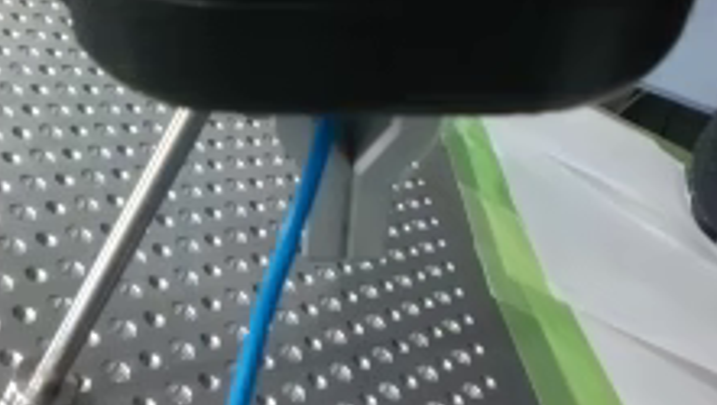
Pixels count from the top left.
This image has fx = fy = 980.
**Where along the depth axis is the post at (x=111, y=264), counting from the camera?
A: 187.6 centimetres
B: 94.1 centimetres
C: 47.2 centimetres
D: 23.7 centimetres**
D: 23.7 centimetres

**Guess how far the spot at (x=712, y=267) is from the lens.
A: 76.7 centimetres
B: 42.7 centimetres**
A: 76.7 centimetres

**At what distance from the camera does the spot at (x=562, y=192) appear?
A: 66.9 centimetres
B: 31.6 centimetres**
A: 66.9 centimetres

